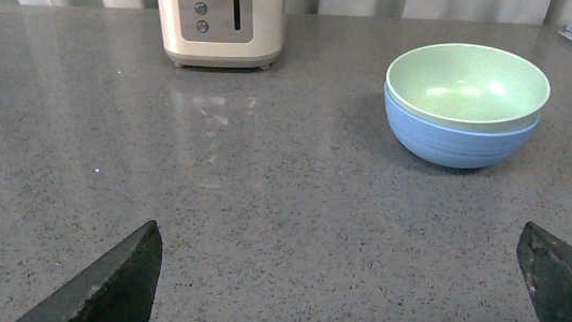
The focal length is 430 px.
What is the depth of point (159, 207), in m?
0.328
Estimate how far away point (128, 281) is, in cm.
8.2
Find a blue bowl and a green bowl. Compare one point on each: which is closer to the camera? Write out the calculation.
Blue bowl: at (440, 145), depth ~ 35.2 cm
Green bowl: at (469, 87), depth ~ 43.7 cm
Comparison: 35.2 < 43.7
Answer: blue bowl
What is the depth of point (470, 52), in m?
0.422
